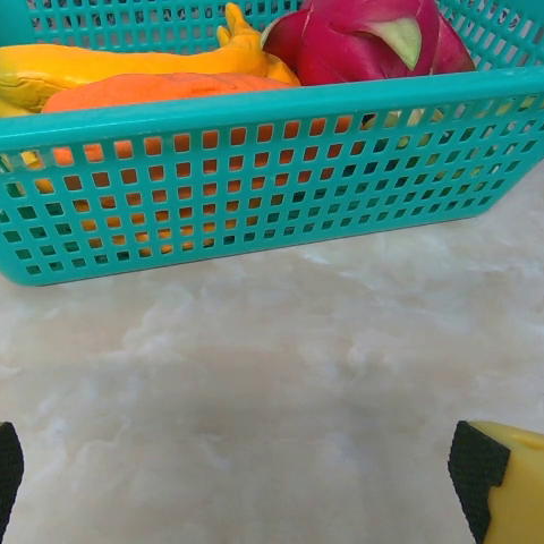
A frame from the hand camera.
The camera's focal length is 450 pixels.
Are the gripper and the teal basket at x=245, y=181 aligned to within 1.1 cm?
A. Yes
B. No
B
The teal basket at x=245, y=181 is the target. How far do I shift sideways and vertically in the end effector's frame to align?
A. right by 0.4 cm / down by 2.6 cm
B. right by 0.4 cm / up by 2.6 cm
B
